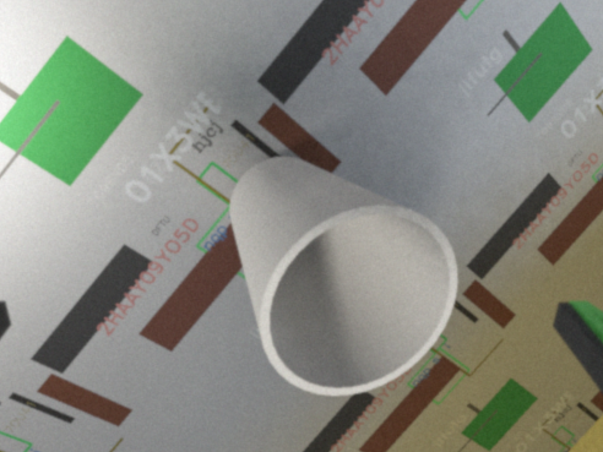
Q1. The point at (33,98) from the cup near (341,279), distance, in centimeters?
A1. around 14.5 centimetres

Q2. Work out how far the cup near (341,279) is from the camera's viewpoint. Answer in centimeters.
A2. around 23.6 centimetres

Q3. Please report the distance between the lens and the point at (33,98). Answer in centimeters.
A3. around 20.6 centimetres

